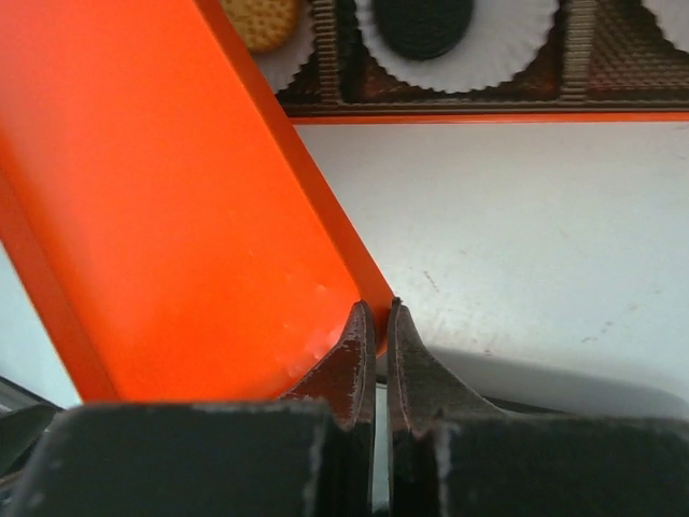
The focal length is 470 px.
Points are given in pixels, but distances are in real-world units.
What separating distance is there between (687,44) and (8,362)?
0.564 metres

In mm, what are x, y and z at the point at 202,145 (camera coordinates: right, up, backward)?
(-52, 42, -179)

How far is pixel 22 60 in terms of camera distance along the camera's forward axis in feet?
0.772

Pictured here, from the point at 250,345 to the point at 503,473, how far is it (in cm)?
17.3

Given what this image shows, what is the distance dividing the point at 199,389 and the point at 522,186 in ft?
0.624

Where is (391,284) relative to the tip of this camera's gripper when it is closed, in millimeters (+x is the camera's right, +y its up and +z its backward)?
(17, 1, -137)

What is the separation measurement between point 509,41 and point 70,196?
8.98 inches

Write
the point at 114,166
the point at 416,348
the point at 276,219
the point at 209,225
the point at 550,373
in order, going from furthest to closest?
the point at 550,373
the point at 114,166
the point at 209,225
the point at 276,219
the point at 416,348

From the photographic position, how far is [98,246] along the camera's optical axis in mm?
243

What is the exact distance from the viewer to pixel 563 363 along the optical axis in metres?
0.265

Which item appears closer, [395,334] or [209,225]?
[395,334]

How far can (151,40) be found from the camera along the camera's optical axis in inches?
7.07

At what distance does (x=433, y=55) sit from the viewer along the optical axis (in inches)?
8.76

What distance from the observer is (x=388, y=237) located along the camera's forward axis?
0.275 metres

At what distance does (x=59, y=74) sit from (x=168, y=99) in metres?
0.075

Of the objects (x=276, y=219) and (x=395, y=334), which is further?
(x=276, y=219)

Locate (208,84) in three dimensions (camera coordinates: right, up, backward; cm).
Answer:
(-4.8, 6.1, -16.8)

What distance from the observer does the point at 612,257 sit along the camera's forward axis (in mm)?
234

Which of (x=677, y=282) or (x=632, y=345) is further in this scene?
(x=632, y=345)

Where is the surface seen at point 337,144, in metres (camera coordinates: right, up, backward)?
(-0.003, 0.064, -0.265)

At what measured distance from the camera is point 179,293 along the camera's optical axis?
21.5cm

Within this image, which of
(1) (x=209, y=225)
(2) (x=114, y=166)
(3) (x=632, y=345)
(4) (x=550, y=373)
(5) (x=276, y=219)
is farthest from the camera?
(4) (x=550, y=373)

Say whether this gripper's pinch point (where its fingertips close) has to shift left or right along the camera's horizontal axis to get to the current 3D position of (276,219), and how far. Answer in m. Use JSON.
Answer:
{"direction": "left", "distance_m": 0.036}

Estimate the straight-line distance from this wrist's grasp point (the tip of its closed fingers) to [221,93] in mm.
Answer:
94

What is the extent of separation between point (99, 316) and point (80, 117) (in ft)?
0.339

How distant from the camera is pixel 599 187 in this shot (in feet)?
0.736

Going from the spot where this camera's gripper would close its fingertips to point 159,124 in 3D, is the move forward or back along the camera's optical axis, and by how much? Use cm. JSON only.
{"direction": "forward", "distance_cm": 4.2}
